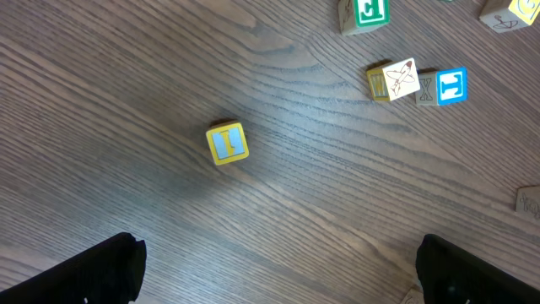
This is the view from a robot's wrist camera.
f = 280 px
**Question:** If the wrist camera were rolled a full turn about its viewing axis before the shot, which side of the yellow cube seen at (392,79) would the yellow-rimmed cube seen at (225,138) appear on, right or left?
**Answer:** left

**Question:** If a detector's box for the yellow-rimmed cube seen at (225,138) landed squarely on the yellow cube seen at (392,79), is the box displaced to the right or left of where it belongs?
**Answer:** right

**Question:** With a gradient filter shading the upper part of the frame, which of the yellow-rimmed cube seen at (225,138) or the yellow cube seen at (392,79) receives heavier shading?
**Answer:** the yellow cube

